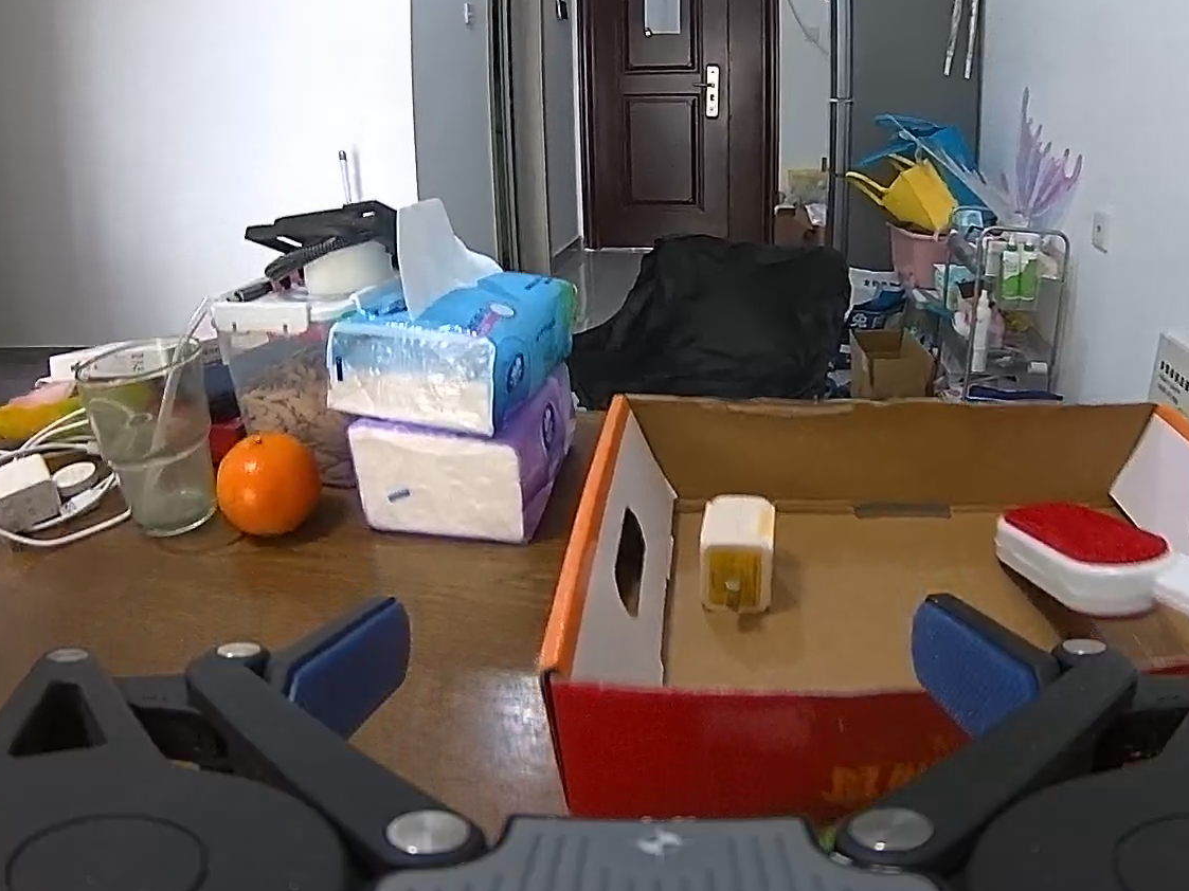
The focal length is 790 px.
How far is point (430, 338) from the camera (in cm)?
38.9
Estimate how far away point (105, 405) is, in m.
0.378
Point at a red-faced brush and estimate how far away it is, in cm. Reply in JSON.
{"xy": [1086, 558], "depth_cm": 29.4}
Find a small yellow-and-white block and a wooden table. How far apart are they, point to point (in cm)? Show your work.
Small yellow-and-white block: pixel (737, 555), depth ≈ 35.0 cm
Wooden table: pixel (139, 613), depth ≈ 34.7 cm
Difference across the image ≈ 31.7 cm
Depth difference = 35.0 - 34.7 = 0.3 cm
Straight-line distance = sqrt(difference across the image^2 + depth difference^2) = sqrt(31.7^2 + 0.3^2) = 31.7 cm
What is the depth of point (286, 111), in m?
2.493
